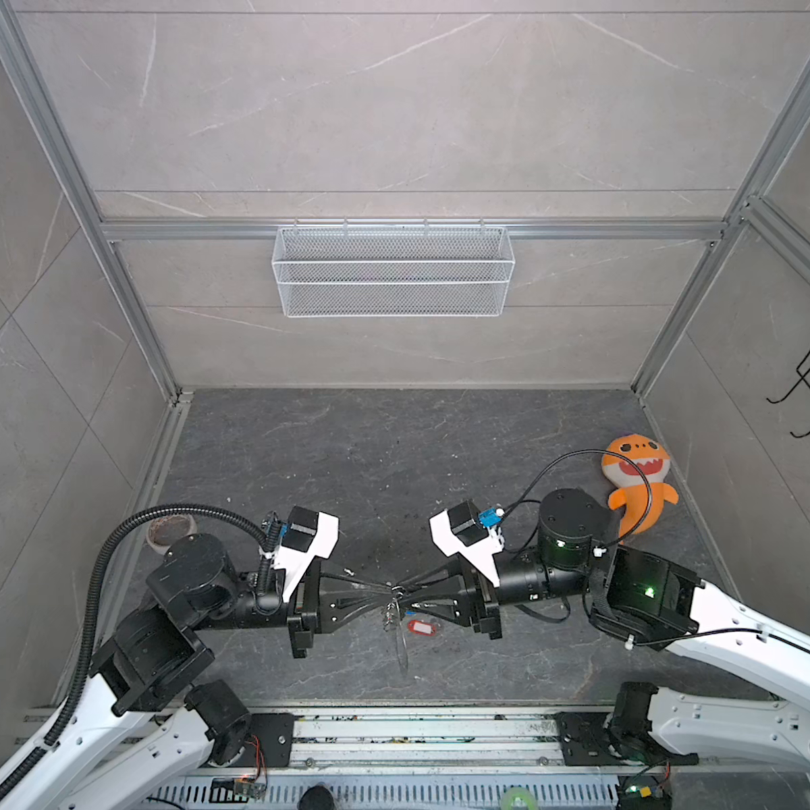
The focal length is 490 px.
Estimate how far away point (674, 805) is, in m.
0.705
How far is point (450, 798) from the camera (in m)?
0.712
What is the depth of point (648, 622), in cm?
45.8
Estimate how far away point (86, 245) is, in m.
0.920
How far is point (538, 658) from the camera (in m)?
0.832
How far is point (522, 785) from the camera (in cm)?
72.2
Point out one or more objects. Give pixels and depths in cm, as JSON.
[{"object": "red key tag", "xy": [418, 626], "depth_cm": 85.8}, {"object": "white wire mesh basket", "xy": [314, 278], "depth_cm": 95.2}, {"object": "aluminium mounting rail", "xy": [362, 740], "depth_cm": 76.3}, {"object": "masking tape roll", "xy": [165, 530], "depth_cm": 98.2}, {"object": "orange shark plush toy", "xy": [637, 465], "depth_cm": 98.2}]
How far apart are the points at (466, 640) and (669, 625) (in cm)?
46.1
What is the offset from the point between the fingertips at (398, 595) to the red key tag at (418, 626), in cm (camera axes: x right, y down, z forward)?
4.3, 16.3, 32.3
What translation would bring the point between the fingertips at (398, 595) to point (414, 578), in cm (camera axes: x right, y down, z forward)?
1.7, -2.0, -0.3
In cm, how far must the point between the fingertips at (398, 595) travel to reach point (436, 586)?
5.0
